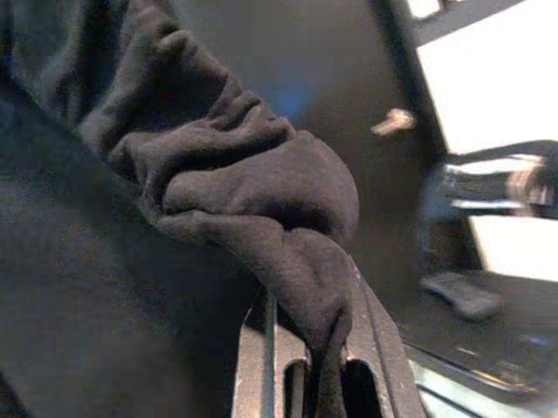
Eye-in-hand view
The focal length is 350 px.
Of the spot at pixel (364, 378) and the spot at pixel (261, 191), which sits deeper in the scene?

the spot at pixel (261, 191)

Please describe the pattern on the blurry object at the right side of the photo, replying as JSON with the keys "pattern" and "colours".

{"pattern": "stripes", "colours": ["black", "white"]}

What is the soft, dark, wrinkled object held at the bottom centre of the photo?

A piece of dark fabric

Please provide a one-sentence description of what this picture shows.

A gripper holds a bunched, dark piece of fabric above a dark surface, with several blurry objects visible in the background at the right.

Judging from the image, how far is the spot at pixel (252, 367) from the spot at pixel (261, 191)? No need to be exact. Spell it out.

four centimetres

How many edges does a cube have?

Twelve edges

